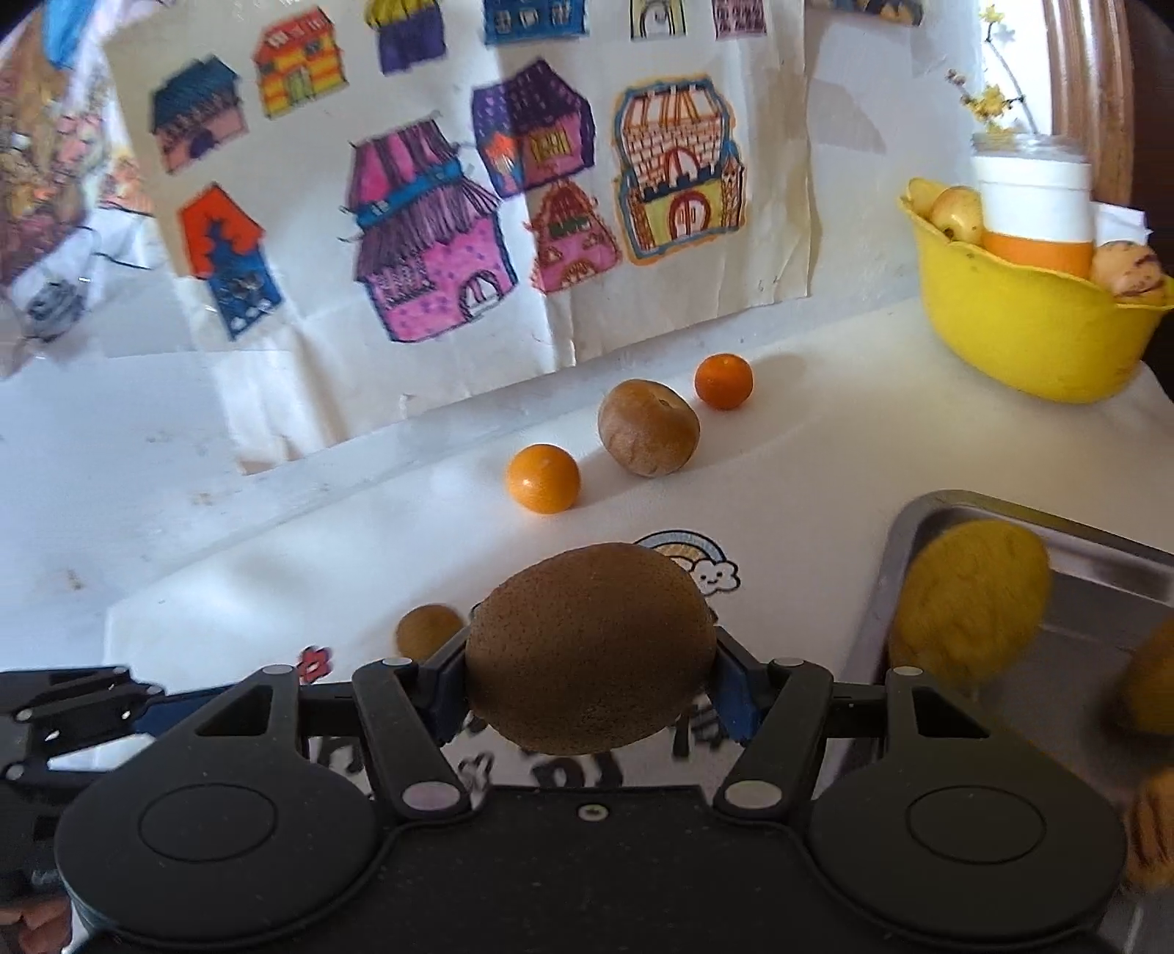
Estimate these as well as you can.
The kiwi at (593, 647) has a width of 0.053 metres.
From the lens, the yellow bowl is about 0.227 metres away.
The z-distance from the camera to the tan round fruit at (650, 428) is 0.249 metres.
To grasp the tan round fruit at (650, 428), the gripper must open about 0.050 metres.
